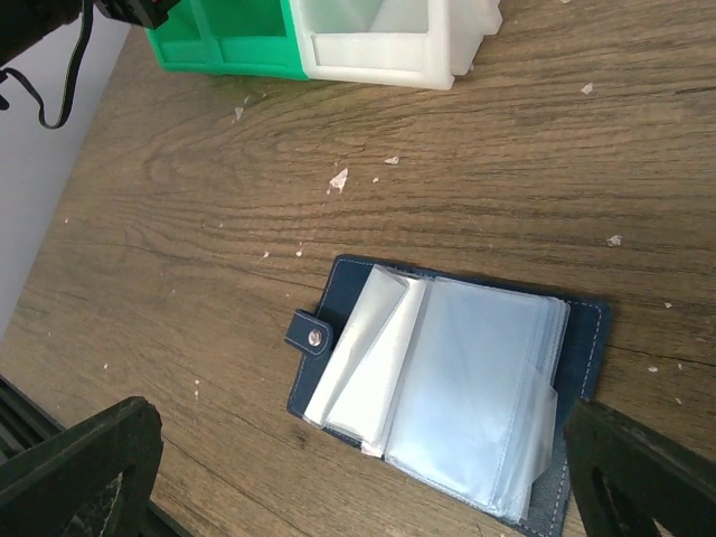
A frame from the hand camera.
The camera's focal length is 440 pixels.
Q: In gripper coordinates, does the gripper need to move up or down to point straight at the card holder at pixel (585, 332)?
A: For pointing at the card holder at pixel (585, 332), the required vertical shift in the gripper's frame is down.
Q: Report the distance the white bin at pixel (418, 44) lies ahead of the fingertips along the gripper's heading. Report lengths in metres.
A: The gripper's remaining advance to be level with the white bin at pixel (418, 44) is 0.201 m.
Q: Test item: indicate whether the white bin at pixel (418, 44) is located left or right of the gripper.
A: To grasp the white bin at pixel (418, 44), the jaws have to slide right.
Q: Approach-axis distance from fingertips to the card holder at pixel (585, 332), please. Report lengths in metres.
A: The forward offset of the card holder at pixel (585, 332) from the gripper's fingertips along the gripper's pointing direction is 0.088 m.
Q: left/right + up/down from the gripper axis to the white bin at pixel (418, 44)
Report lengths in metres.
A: To center the white bin at pixel (418, 44) on the tool axis, the gripper moves 0.031 m to the right and 0.082 m up.
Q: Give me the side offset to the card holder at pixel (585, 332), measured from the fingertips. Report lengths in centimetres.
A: The sideways correction needed to align the end effector with the card holder at pixel (585, 332) is 9.7 cm to the right.
